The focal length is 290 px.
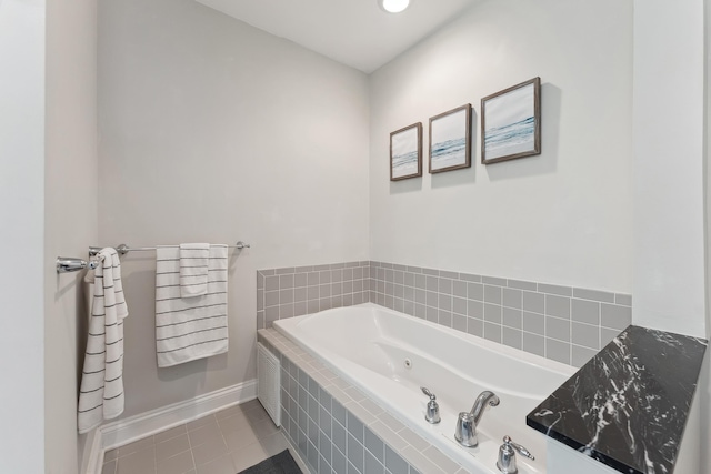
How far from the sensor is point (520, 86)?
1608mm

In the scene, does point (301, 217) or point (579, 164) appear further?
point (301, 217)

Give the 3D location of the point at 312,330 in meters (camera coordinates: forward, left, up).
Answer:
(2.15, 0.32, -0.69)

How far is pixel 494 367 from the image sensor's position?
1.64m

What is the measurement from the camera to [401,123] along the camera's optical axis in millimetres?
2359

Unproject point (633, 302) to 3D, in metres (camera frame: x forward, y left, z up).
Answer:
(1.15, -1.10, -0.26)

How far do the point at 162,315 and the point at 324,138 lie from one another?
170 cm

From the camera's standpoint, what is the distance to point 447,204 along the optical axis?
6.68 ft

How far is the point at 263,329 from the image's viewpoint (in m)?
2.10

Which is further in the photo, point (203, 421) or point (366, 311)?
point (366, 311)

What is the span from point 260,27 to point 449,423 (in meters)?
2.58

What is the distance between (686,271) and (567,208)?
1.76ft

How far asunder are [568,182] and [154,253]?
2.31 m

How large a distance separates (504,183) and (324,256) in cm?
142

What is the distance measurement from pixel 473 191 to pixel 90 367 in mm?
2131

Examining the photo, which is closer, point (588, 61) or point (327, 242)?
point (588, 61)

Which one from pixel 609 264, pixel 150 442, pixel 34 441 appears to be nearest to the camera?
pixel 34 441

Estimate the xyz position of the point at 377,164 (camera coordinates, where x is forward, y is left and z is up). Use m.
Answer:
(2.60, -0.19, 0.65)

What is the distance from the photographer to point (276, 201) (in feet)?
7.08

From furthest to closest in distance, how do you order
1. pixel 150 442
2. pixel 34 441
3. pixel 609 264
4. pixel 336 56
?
pixel 336 56 > pixel 150 442 > pixel 609 264 > pixel 34 441

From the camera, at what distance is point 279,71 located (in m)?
2.17

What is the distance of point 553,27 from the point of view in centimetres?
151

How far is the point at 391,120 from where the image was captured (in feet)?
8.04
